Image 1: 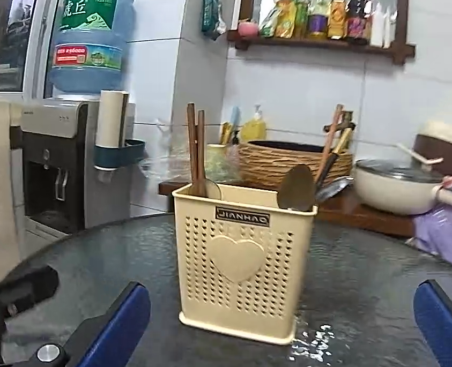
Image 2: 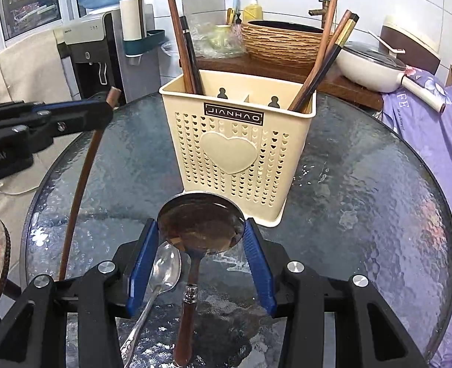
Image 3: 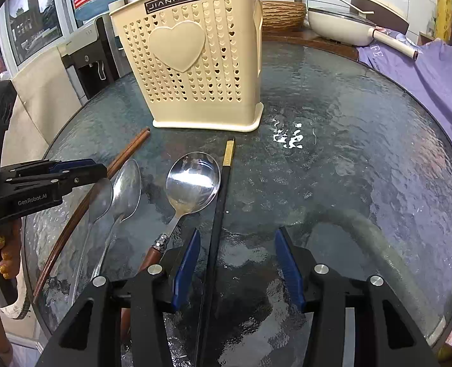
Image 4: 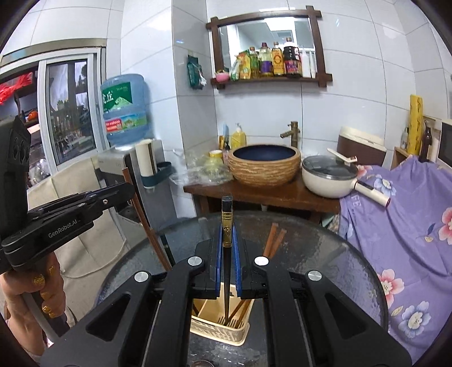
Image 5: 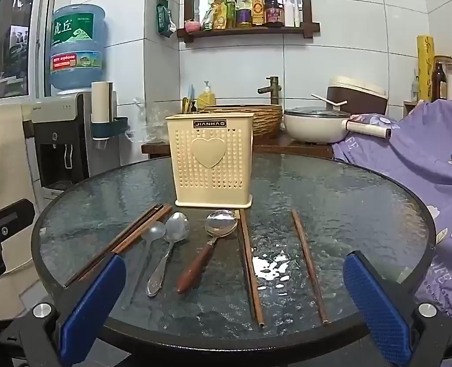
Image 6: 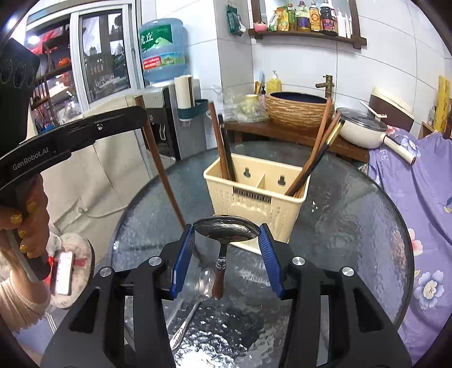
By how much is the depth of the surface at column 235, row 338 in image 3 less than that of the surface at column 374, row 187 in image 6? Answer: 318 mm
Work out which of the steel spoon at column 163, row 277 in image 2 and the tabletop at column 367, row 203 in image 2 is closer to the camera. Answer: The steel spoon
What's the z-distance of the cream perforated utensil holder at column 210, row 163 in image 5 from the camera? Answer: 444 mm
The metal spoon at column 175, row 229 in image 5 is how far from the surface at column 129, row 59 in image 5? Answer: 1040 mm
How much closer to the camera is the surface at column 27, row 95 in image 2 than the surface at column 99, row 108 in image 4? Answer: 184 mm
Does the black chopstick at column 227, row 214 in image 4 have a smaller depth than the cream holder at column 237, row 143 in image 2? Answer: Yes
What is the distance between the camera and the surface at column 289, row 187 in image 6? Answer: 249 mm
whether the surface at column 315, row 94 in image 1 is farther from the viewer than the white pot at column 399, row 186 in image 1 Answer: Yes
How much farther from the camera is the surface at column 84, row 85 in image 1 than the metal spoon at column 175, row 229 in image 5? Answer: 625 mm
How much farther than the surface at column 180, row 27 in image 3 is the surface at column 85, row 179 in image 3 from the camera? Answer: 35 mm
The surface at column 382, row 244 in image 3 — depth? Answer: 110 mm
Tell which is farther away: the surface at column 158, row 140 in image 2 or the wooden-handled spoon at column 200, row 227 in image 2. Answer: The surface at column 158, row 140 in image 2
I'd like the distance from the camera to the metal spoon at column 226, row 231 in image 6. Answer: 117 mm
